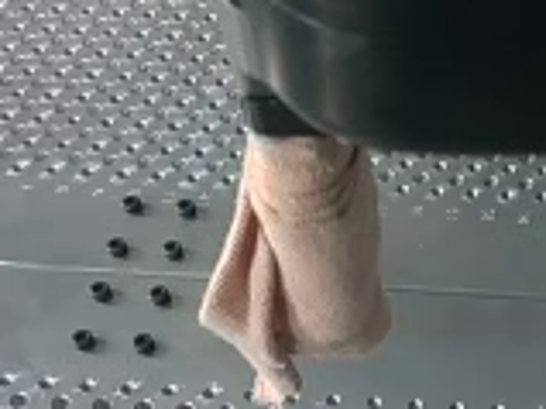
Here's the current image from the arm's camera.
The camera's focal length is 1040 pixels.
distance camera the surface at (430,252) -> Estimated at 55.7cm.
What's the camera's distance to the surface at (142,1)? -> That's 72.5cm.
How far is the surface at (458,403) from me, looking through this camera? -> Maybe 49.3cm.
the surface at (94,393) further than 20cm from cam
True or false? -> true
